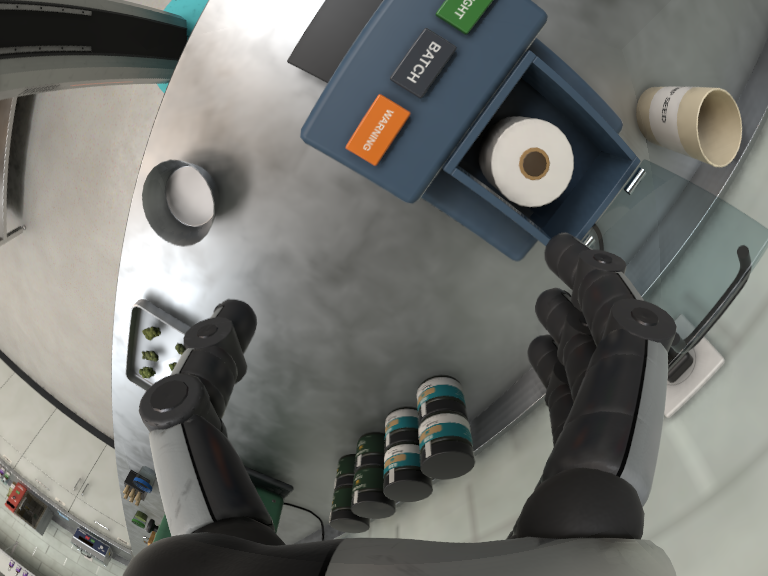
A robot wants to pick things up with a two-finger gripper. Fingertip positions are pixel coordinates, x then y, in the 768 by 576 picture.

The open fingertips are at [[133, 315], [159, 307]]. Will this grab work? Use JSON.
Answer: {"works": false, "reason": "misses"}

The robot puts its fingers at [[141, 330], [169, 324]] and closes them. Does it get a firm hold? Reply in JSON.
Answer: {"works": true}

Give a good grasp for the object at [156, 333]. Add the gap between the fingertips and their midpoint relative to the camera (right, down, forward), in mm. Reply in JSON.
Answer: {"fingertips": [[146, 318], [163, 338]], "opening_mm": 42, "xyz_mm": [-356, 63, 466]}

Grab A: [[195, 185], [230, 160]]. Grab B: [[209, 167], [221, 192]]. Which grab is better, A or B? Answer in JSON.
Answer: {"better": "A", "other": "too_narrow"}

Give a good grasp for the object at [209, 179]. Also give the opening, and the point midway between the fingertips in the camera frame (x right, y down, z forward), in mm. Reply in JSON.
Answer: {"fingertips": [[205, 185], [226, 173]], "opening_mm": 33, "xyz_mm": [-190, -122, 354]}

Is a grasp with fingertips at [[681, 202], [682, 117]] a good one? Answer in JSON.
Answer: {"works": false, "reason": "finger_hits_object"}

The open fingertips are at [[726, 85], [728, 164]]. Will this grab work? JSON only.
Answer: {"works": false, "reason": "slips"}

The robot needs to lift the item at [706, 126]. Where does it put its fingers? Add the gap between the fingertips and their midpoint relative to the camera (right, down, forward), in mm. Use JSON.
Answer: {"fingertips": [[697, 165], [701, 82]], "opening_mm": 90, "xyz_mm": [323, -167, 227]}

